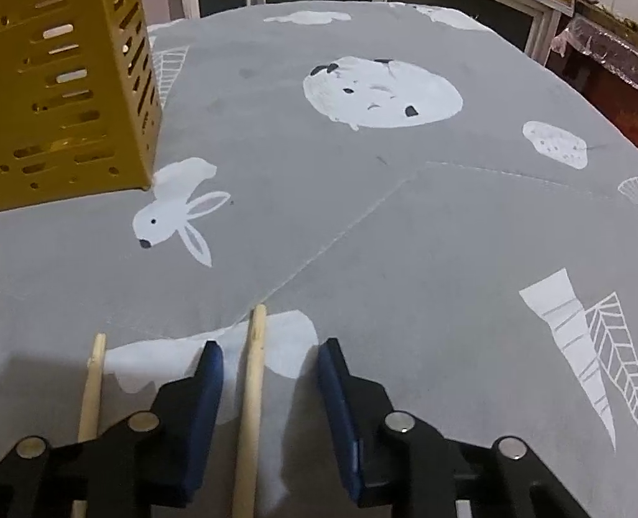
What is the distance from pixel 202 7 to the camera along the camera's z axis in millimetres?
1094

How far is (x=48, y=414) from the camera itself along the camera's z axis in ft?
0.328

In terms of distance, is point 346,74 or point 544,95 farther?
point 544,95

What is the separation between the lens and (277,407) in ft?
0.378

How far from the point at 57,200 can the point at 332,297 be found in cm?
14.3

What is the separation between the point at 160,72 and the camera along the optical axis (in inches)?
9.11

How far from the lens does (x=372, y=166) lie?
186 mm

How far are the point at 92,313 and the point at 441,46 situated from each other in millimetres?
344

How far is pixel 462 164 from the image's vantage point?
0.642 ft

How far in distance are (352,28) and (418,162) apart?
0.190 meters

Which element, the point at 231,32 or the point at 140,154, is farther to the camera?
the point at 231,32

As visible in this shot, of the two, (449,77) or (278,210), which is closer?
(278,210)

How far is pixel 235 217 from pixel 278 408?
3.24 inches

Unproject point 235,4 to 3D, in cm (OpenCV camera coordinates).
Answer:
(-28.9, -97.1, 120.2)

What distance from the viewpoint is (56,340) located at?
0.384 feet

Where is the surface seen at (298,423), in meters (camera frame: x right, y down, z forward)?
(-0.005, 0.052, 0.113)

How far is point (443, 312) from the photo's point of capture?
0.463 ft
